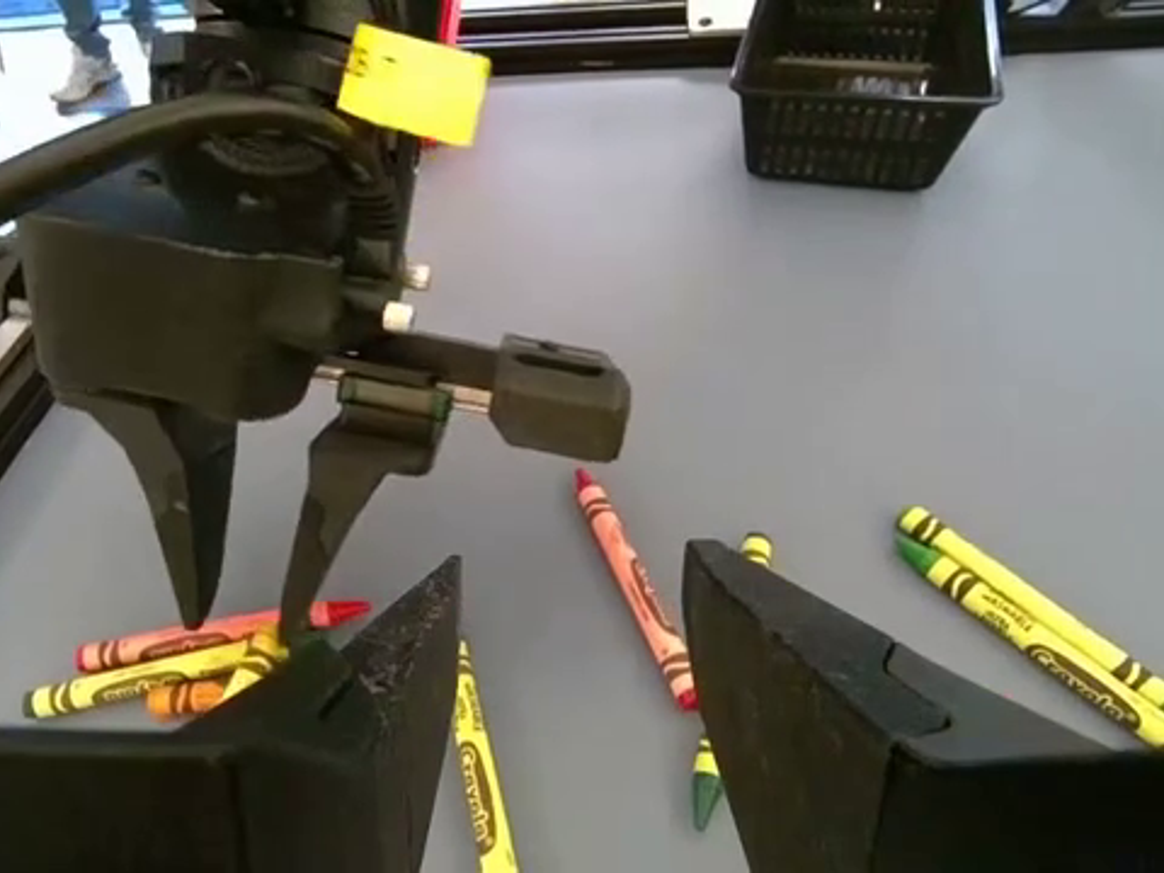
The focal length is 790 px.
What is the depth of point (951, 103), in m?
0.33
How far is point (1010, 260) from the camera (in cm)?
33.6
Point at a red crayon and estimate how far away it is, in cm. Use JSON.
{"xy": [117, 653], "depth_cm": 24.2}
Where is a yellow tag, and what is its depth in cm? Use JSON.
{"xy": [413, 86], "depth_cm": 15.4}
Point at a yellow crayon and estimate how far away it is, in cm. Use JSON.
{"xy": [478, 765], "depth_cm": 20.7}
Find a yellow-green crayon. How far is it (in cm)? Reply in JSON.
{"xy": [920, 525], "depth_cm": 24.4}
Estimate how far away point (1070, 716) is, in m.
0.21
